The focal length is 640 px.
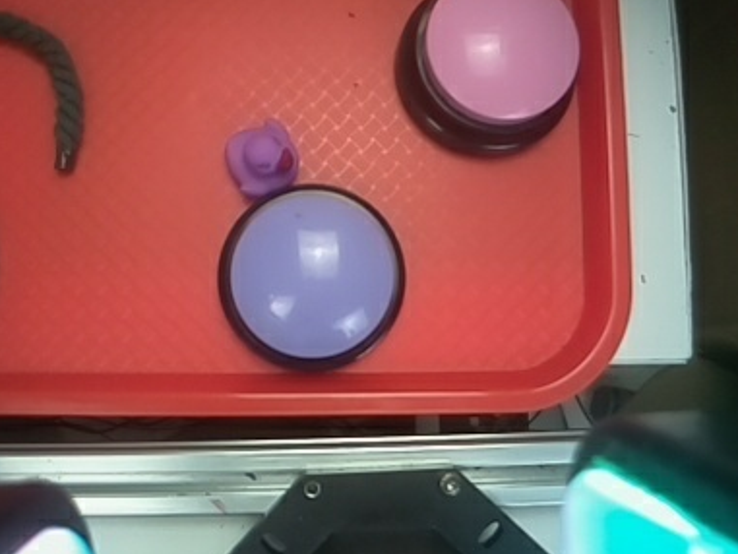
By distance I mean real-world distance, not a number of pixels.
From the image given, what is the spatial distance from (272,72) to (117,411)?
17.6 centimetres

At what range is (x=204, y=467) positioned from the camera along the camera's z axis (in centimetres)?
29.2

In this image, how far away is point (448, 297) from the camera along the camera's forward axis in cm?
30.7

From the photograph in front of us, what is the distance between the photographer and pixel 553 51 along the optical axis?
0.955 feet

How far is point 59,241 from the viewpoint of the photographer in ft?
0.96

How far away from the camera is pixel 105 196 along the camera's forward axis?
297 millimetres

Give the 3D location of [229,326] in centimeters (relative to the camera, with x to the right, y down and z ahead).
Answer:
(-6.5, 2.3, 29.6)

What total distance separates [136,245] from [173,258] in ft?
0.06

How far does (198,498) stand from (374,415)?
91 mm

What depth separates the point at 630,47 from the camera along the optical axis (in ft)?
1.08

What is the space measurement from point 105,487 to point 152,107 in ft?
0.60

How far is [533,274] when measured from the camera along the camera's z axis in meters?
0.31

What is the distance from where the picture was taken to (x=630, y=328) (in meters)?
0.32

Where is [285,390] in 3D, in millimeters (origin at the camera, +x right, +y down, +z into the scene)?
(-38, 52, 291)

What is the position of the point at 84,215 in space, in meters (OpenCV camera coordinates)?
(-0.135, -0.029, 0.295)

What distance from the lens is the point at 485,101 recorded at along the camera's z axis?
289 mm

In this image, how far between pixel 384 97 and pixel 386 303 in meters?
0.10

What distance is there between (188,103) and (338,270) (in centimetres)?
11.4
